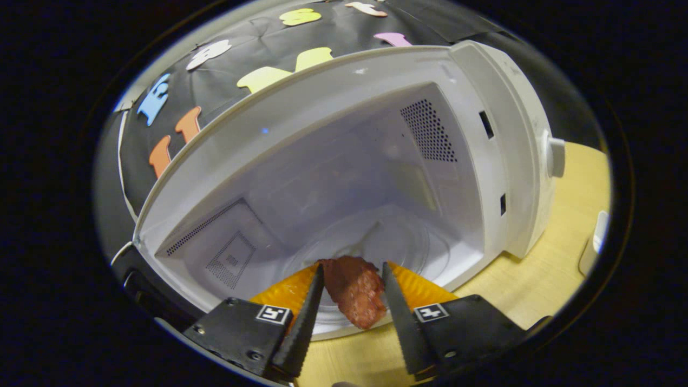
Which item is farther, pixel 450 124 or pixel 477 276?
pixel 477 276

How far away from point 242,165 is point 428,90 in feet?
0.378

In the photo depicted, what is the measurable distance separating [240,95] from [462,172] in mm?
615

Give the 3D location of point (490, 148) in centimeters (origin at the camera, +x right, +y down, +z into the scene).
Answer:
(10.5, -3.8, 8.8)

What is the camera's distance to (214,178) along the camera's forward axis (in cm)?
6.3

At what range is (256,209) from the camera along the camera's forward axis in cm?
37.4

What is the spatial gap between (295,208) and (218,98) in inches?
19.11

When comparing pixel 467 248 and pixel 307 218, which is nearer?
pixel 467 248

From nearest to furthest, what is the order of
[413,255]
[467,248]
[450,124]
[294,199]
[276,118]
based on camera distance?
[276,118], [450,124], [467,248], [413,255], [294,199]

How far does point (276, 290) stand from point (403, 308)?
0.077m

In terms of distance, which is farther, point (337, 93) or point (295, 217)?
point (295, 217)

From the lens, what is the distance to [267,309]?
6.0 centimetres

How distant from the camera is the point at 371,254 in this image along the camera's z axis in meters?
0.231

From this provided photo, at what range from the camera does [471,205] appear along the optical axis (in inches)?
4.66

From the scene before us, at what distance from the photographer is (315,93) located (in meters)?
0.062

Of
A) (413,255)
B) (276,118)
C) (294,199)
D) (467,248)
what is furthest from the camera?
(294,199)

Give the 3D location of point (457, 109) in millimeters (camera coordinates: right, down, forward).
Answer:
(68, -58, 76)

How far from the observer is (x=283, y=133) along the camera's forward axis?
6.5 cm

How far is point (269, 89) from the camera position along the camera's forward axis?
57 mm

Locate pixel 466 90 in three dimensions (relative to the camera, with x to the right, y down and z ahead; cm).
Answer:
(7.7, -7.5, 7.0)

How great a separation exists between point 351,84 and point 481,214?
0.139 meters

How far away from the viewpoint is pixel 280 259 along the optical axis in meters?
0.294

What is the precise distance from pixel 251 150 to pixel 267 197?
35.2cm
